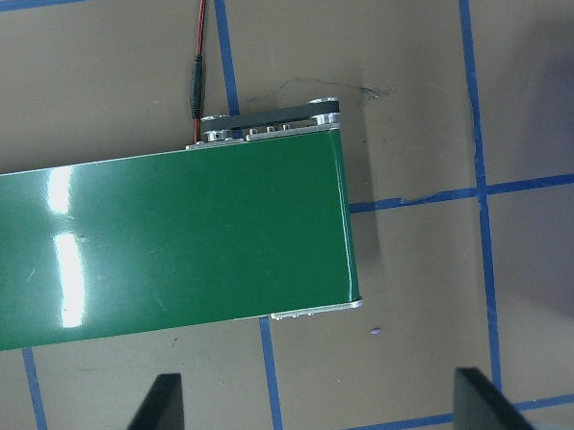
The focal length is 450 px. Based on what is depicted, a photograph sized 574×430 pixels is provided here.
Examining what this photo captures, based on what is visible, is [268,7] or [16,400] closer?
[268,7]

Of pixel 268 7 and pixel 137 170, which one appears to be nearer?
pixel 137 170

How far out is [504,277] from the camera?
0.467 metres

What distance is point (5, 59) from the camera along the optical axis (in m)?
0.424

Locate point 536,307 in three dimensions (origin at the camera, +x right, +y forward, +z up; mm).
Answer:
(265, 472, -98)

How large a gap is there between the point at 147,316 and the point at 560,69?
0.464 meters

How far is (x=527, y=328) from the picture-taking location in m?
0.474

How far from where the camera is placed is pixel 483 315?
18.52 inches

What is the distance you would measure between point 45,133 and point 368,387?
41.8 cm

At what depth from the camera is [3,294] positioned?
1.249ft

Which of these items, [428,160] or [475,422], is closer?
[475,422]

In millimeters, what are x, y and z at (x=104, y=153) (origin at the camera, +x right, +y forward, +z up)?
(-180, 437, 61)

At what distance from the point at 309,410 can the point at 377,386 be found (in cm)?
7.6

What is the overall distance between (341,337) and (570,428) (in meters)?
0.278

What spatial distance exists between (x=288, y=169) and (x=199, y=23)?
17.5 centimetres

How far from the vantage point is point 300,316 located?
1.518 ft

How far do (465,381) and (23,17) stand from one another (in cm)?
48.2

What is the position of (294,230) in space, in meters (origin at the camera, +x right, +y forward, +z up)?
(0.006, 0.385, -0.013)

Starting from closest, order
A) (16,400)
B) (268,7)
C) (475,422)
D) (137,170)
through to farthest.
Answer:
1. (475,422)
2. (137,170)
3. (268,7)
4. (16,400)

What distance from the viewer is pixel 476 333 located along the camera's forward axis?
1.550 ft

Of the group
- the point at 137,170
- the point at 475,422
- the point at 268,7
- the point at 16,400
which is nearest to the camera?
the point at 475,422

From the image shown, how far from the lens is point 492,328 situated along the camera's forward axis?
472 millimetres

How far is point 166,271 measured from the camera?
0.385 metres
